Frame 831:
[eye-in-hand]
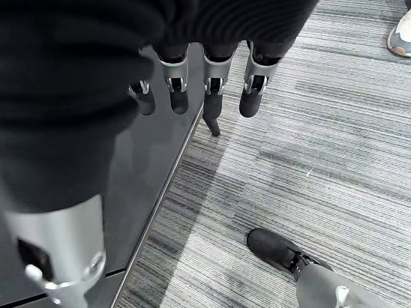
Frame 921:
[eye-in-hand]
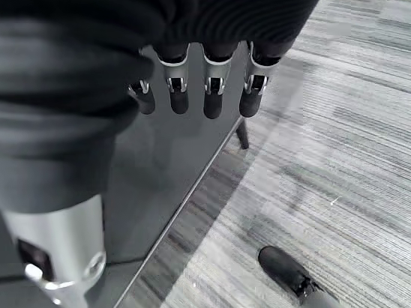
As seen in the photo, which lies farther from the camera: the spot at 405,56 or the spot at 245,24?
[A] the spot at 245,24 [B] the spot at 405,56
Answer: [B]
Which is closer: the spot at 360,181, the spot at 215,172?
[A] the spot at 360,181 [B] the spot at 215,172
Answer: [A]
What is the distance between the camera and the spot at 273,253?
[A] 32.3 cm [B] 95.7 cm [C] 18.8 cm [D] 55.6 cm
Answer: [D]
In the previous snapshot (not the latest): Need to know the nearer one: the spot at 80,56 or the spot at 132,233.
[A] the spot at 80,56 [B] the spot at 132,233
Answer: [A]
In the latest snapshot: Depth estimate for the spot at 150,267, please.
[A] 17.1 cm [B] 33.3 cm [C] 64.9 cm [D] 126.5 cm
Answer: [C]
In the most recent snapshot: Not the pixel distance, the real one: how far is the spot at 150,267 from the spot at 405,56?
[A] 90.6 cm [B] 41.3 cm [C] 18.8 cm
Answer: [A]
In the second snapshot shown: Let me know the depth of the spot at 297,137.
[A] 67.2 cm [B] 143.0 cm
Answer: [A]
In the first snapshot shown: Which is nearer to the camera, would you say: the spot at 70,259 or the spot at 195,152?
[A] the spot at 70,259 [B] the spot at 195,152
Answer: [A]
